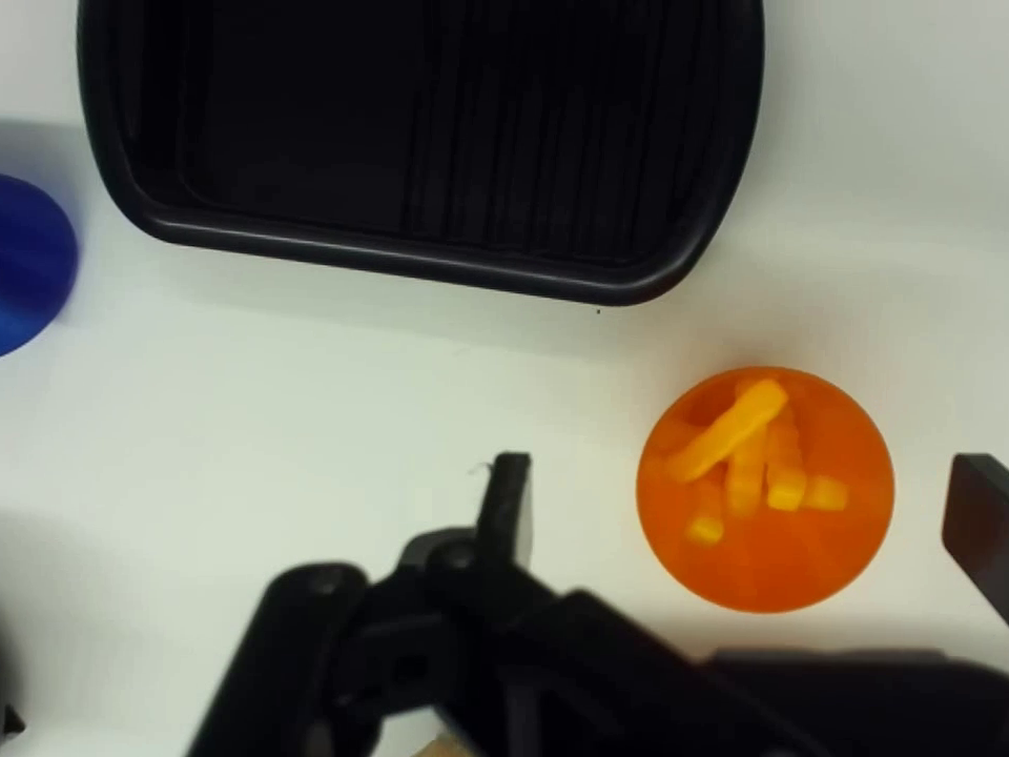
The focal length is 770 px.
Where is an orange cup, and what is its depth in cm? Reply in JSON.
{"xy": [786, 558], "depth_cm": 27.0}
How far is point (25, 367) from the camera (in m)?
0.346
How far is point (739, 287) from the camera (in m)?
0.314
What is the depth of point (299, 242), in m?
0.299
